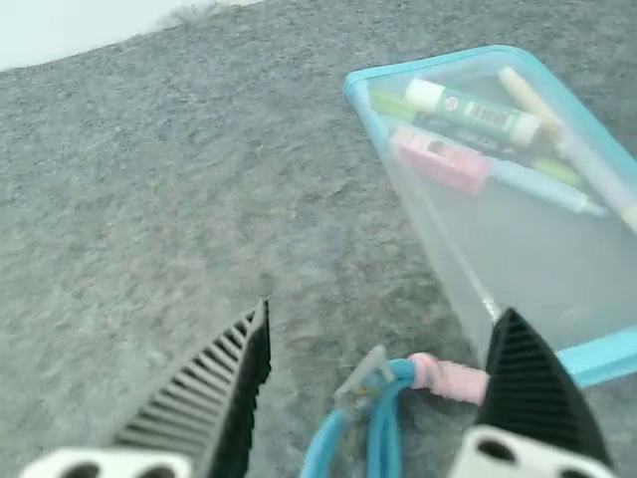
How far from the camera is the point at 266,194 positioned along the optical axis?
0.242 metres

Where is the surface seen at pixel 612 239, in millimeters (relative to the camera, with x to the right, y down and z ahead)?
(141, 2, 211)

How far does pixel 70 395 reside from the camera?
0.199 m

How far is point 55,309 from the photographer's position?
21.9 cm

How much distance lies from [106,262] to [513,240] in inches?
7.91

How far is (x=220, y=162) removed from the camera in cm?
25.7

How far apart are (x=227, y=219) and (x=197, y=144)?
0.193 feet

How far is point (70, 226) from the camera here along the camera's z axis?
0.245 meters

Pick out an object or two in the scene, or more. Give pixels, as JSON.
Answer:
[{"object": "blue strap", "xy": [373, 429]}]

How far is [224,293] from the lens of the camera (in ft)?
0.708

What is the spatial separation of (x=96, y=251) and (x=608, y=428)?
0.243 metres

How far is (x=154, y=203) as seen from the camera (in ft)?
0.813

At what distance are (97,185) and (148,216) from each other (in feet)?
0.141

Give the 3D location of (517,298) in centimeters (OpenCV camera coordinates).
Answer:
(9.2, 2.8, 20.2)

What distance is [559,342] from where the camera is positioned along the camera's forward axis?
0.630 ft
